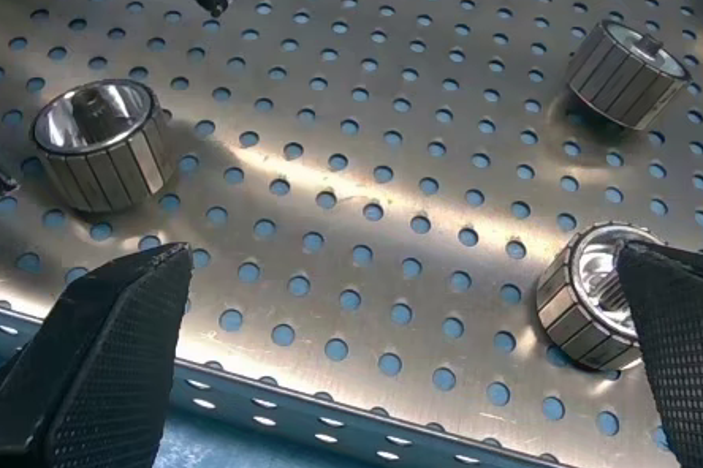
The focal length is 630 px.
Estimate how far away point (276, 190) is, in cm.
20.9
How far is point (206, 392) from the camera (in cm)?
15.0
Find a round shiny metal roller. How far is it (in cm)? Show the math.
Pixel: (130, 166)
Edges: (49, 172), (166, 118)
Size in pixels = √((166 − 49)² + (172 − 118)²) = 129 px
Actual size ≈ 3.7 cm
Depth = focal length × actual size / size in pixels = 630 × 3.7 / 129 = 18.1 cm
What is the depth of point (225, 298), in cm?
18.5
